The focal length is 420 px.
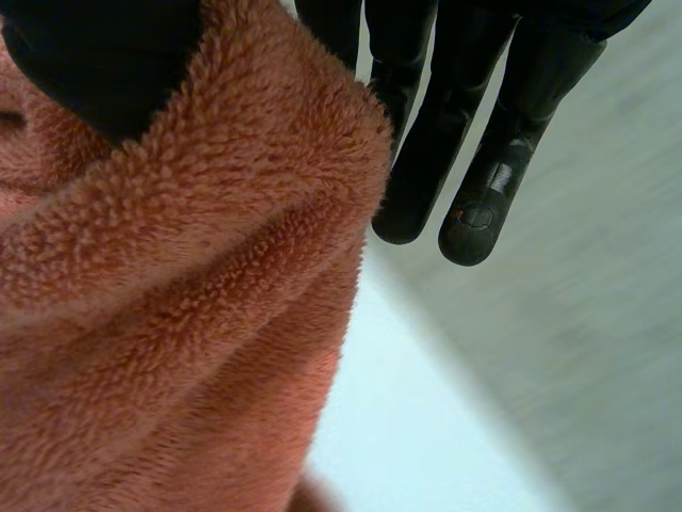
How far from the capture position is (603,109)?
51.0cm

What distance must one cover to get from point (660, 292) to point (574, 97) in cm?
26.2

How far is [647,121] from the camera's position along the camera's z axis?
1.610 feet

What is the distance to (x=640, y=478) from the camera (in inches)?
21.22

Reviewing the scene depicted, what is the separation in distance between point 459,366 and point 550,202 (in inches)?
10.21

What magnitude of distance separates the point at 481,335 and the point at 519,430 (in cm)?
14.6

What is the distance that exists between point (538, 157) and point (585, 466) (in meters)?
0.426

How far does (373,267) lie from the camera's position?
0.618 metres

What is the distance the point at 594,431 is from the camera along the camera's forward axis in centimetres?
55.9

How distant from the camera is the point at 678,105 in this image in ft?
1.560

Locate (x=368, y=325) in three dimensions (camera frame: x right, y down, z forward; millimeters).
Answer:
(37, 89, 509)

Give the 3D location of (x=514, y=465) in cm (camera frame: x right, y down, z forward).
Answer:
(22.9, 27.5, 53.8)

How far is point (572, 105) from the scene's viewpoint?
1.722 feet

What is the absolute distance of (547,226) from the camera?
0.557 m

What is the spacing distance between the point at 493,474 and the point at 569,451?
156 millimetres

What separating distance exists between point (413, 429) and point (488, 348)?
0.220m

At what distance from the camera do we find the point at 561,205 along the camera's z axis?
545mm

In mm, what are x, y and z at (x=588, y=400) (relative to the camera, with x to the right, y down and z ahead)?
(337, 198, 558)
